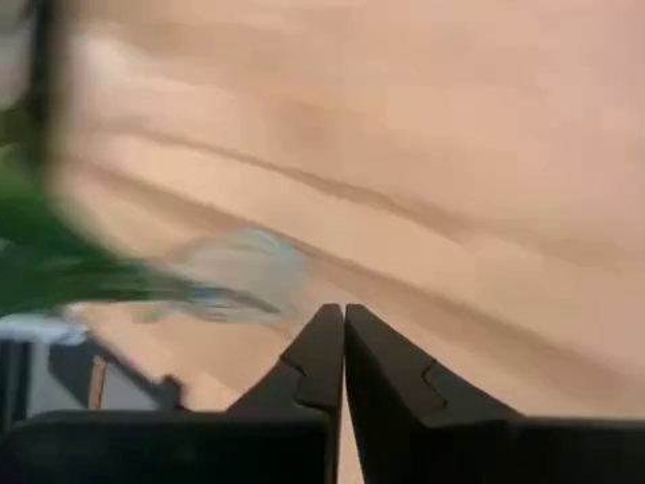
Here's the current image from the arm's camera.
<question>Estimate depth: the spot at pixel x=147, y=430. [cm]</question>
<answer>Close to 3.3 cm.</answer>
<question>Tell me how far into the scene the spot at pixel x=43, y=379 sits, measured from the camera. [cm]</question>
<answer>Its depth is about 54.1 cm.</answer>
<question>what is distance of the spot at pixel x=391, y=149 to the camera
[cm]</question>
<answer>Its depth is about 28.0 cm.</answer>
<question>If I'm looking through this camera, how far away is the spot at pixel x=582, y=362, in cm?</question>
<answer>The spot at pixel x=582, y=362 sits about 22.7 cm away.</answer>
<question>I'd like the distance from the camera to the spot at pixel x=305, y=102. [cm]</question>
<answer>Approximately 31.5 cm.</answer>
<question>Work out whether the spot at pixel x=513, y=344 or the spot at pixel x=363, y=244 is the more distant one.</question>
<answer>The spot at pixel x=363, y=244 is further away.</answer>
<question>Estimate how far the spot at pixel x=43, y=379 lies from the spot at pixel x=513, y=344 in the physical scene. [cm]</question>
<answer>Roughly 56.9 cm in a straight line.</answer>
